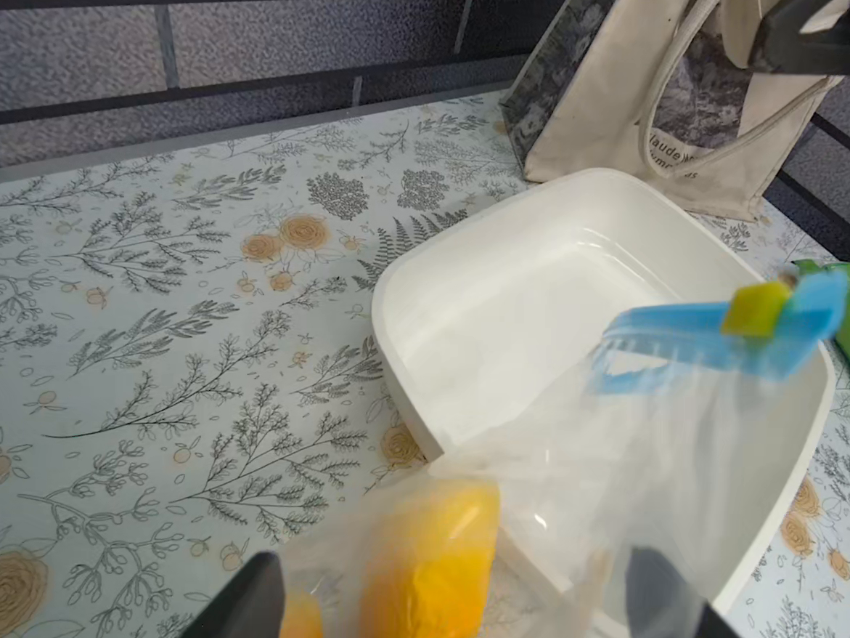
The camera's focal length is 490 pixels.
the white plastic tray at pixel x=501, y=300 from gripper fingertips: 36.8 cm
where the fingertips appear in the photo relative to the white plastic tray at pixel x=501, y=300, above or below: below
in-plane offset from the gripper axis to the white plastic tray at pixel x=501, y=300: 5.0 cm to the right, 12.2 cm down
